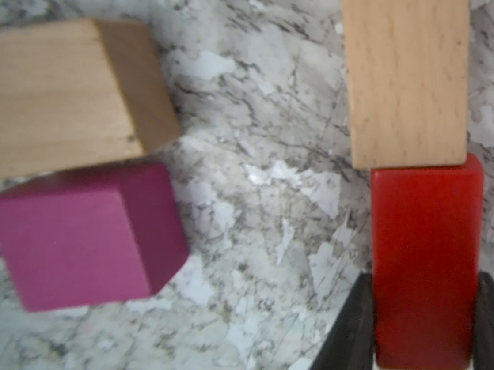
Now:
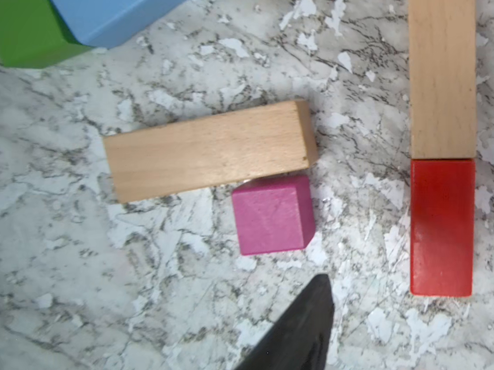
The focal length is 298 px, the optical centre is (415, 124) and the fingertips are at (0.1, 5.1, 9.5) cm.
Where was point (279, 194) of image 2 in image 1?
[87, 204]
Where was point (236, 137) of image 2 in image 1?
out of view
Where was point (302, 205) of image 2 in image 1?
[143, 220]
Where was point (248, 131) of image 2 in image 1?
out of view
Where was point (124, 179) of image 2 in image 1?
out of view
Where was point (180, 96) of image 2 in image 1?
out of view
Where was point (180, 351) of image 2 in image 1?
out of view
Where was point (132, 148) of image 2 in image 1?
out of view
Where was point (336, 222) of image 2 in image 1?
[226, 239]
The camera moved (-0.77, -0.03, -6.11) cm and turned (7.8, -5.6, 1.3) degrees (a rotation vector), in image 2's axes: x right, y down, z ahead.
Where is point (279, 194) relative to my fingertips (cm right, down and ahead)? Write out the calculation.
In image 1: (87, 204)
Lens distortion: small
With the camera's turn undone = (87, 204) rotated by (-7.8, 5.6, -1.3) degrees = (135, 246)
Parallax in x = 135 − 279 = -144 px
Pixels from centre = 135 − 415 = -280 px
Depth = (focal length × move right − pixels from centre × move ahead) ÷ parallax = (298 × (-0.77) − (-280) × (-6.11)) ÷ (-144) = (-229.46 − 1710.8) ÷ (-144) = -1940.26 ÷ (-144) = 13.5 cm
Right of the camera ≈ -6.2 cm
Down from the camera ≈ 3.0 cm
Offset = (right, down, depth) − fingertips = (-6.2, 3.0, 13.5) − (0.1, 5.1, 9.5) = (-6.3, -2.1, 4.0) cm
Is that point where the fingertips would close? no
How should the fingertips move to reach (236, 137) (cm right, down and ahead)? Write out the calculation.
In image 1: out of view, so can't triangulate
Depth ≈ 13.2 cm
Right of the camera = (x − centre x) × depth ÷ focal length = (236 − 415) × 13.2 ÷ 298 = -7.9 cm
Down from the camera = (y − centre y) × depth ÷ focal length = (137 − 124) × 13.2 ÷ 298 = 0.6 cm
Offset = (right, down, depth) − fingertips = (-7.9, 0.6, 13.2) − (0.1, 5.1, 9.5) = (-8.0, -4.5, 3.7) cm
Is that point where the fingertips would close? no
